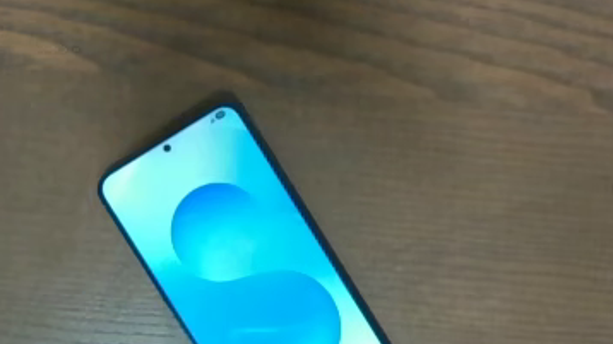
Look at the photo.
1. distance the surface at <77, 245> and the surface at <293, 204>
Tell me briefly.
About 101mm.
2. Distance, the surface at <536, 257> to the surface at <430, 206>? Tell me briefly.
Straight line: 59mm.
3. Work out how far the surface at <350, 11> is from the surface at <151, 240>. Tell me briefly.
~143mm
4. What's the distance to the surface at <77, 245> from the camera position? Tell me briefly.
Around 245mm.
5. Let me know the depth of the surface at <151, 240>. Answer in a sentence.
It's about 242mm away.
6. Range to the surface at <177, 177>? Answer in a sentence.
That's 246mm.
